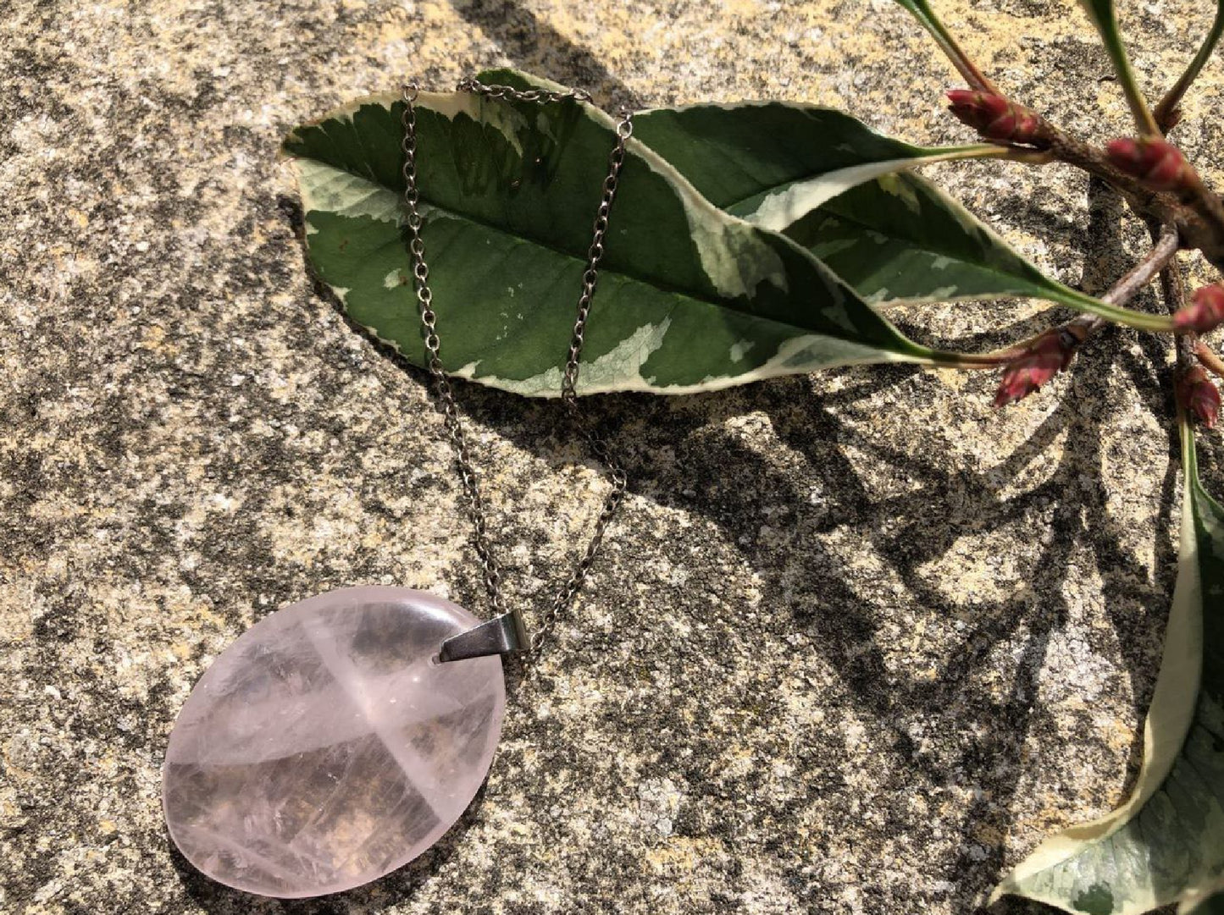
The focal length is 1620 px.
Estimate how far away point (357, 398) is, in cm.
20.6
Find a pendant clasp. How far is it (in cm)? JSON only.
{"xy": [487, 639], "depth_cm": 19.5}
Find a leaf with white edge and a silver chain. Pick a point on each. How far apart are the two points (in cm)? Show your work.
Leaf with white edge: pixel (539, 250), depth ≈ 20.2 cm
Silver chain: pixel (569, 362), depth ≈ 20.2 cm
Offset across the image ≈ 1.5 cm
Depth offset = 20.2 - 20.2 = 0.0 cm
Total distance = √(offset across the image² + depth offset²) = √(1.5² + 0.0²) = 1.5 cm
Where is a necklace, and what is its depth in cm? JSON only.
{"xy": [365, 673], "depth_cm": 19.7}
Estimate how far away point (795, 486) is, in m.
0.20
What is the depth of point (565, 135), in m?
0.20
